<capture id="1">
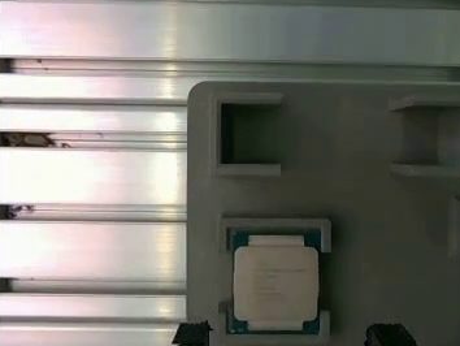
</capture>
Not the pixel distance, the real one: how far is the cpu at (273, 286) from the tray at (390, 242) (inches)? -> 2.7 inches.
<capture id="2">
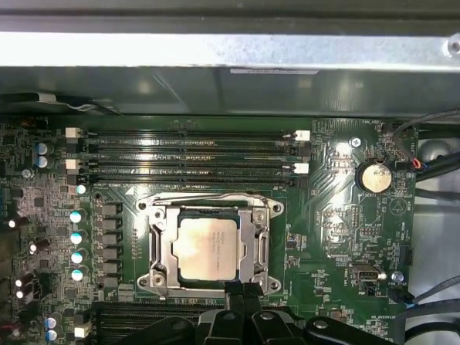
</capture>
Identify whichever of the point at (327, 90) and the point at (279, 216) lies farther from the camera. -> The point at (279, 216).
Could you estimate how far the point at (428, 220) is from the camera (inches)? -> 9.2 inches.
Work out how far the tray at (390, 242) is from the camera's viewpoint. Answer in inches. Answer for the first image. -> 10.8 inches.
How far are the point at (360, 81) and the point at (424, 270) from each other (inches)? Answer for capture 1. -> 4.2 inches.
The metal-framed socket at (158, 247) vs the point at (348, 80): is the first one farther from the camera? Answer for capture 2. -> Yes.
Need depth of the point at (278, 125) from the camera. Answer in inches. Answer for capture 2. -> 8.3 inches.
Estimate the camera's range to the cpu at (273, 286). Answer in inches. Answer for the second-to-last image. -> 10.3 inches.
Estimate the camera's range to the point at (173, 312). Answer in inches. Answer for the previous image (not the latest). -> 11.3 inches.
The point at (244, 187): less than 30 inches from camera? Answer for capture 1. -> Yes.
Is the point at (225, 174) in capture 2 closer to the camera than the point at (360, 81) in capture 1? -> Yes.
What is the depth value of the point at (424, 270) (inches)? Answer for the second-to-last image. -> 10.8 inches.
